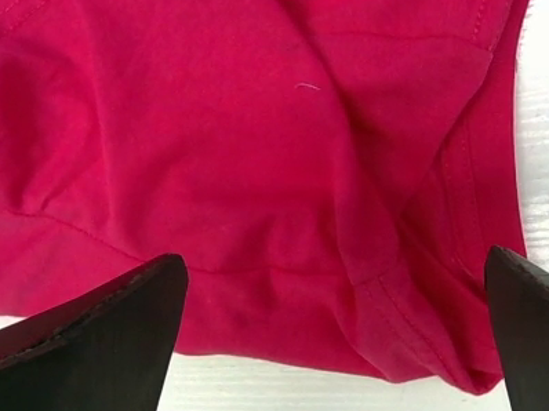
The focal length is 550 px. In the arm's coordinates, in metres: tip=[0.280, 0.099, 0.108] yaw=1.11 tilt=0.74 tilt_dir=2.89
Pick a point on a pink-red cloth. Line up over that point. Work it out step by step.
Pink-red cloth: at (232, 64)
Spot straight below the gripper: (369, 219)
Gap right in the picture: about -0.058 m
Gap up in the picture: about 0.061 m
Picture right, in the arm's axes = (cos(yaw), sin(yaw)) = (cos(1.11), sin(1.11)) = (0.445, 0.896)
Picture up, in the arm's axes = (-sin(yaw), cos(yaw)) = (-0.896, 0.445)
Move = gap right * picture right + gap up * picture up = -0.058 * (0.445, 0.896) + 0.061 * (-0.896, 0.445) = (-0.080, -0.025) m
Goal = tip + move = (0.280, 0.099) + (-0.080, -0.025) = (0.200, 0.074) m
Length of the move = sqrt((-0.080)^2 + (-0.025)^2) = 0.084 m
Already lined up (within 0.02 m)? 0.084 >= 0.02, so no
